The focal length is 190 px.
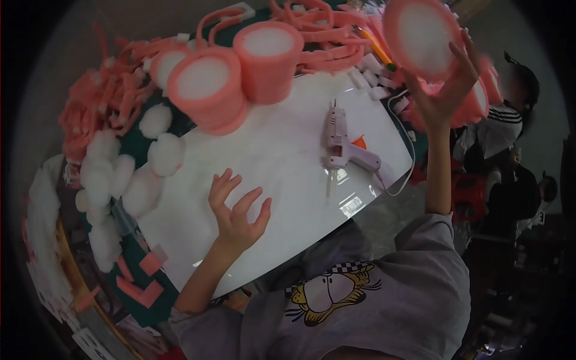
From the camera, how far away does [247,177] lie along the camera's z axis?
0.321 m

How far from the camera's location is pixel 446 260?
176 millimetres

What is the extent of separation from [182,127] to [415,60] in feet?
1.235

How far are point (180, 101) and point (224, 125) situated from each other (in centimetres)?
9.2

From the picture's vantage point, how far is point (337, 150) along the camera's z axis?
0.330 meters

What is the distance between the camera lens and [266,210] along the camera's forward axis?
0.261m

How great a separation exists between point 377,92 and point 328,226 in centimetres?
32.7

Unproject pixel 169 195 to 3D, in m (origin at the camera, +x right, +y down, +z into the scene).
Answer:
(-0.225, 0.025, 0.285)

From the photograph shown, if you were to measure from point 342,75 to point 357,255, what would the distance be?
0.443m

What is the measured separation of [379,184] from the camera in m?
0.356

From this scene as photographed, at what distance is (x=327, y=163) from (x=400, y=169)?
19.0 centimetres

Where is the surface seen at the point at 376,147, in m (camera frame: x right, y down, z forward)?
(0.182, -0.073, 0.365)

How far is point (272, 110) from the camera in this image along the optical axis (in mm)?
333

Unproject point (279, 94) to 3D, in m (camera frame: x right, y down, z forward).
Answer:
(-0.024, -0.163, 0.320)

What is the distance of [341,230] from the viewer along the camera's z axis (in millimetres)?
472

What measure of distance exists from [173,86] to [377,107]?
0.405 meters

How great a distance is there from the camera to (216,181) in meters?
0.218

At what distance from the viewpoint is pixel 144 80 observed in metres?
0.273
